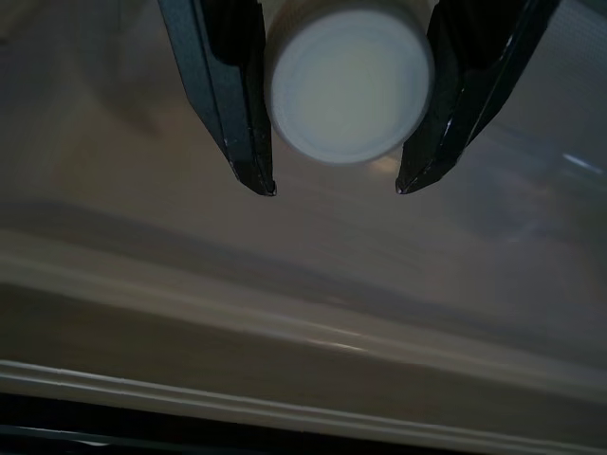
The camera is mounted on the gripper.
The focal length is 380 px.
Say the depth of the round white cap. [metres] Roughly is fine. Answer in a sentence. The distance from the camera to the round white cap is 0.08 m.
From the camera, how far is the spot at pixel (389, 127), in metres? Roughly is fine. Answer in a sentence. The spot at pixel (389, 127) lies at roughly 0.08 m from the camera.
